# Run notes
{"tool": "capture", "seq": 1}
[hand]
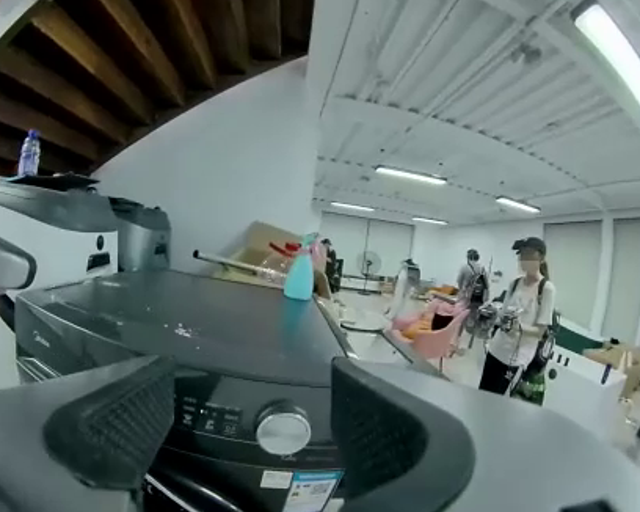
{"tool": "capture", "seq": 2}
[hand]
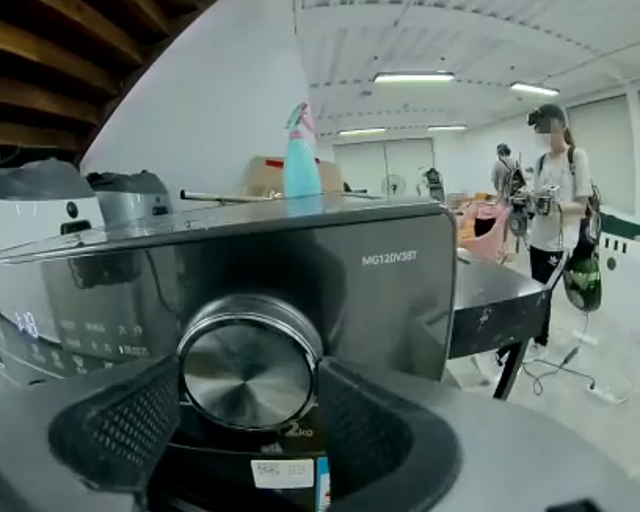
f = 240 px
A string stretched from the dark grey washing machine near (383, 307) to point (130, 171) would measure 188.2 cm.
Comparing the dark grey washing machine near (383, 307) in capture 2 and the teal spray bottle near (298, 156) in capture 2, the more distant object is the teal spray bottle.
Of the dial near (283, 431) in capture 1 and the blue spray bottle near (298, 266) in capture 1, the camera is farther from the blue spray bottle.
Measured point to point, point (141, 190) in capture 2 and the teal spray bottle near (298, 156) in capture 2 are 98.2 cm apart.
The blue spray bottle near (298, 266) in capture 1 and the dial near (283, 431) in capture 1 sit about 47.6 cm from each other.
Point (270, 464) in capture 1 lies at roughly 25.2 cm from the camera.
